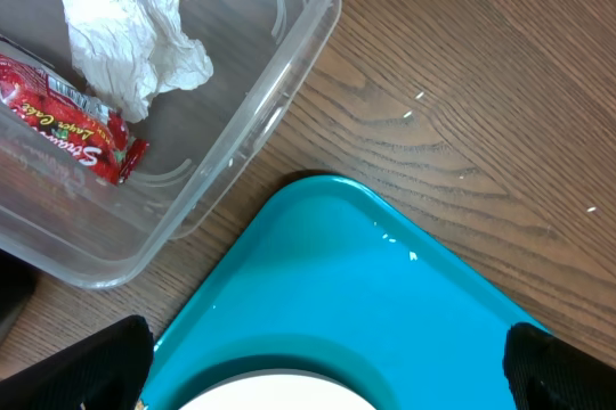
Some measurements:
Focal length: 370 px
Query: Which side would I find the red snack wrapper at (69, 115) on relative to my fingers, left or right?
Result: left
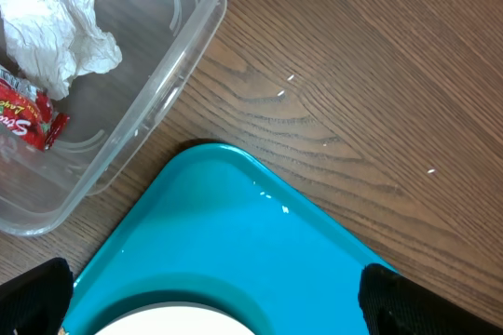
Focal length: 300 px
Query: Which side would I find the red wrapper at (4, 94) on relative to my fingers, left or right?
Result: left
